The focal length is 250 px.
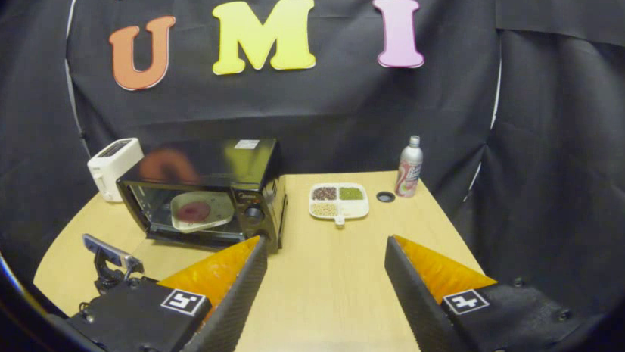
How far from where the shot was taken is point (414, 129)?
833 millimetres

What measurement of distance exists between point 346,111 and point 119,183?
728 mm

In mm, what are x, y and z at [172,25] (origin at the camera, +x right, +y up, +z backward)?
(-508, 571, -583)

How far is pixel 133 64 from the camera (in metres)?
0.630

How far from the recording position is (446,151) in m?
0.879

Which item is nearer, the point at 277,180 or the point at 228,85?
the point at 277,180

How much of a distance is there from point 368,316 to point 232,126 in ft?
2.486

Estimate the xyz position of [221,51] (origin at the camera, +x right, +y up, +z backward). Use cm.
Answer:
(-31.6, 46.3, -67.5)

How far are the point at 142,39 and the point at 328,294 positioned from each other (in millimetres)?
1052

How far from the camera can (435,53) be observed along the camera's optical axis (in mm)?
684

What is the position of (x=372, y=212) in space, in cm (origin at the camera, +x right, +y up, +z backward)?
(15.9, -11.3, -63.1)

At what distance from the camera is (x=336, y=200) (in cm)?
66.5

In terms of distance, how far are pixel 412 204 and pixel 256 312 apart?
51.1cm

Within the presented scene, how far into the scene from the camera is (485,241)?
878 millimetres

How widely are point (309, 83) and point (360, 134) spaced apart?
10.72 inches

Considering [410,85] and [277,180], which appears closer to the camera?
[277,180]

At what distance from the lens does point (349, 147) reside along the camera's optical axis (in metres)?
0.871

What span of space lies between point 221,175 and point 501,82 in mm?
1040

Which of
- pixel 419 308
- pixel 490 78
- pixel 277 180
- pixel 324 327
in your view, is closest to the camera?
pixel 419 308

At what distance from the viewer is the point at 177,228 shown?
0.467 m

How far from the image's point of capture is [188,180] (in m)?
0.431

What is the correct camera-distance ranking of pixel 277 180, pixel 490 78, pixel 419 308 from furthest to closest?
pixel 490 78 > pixel 277 180 > pixel 419 308
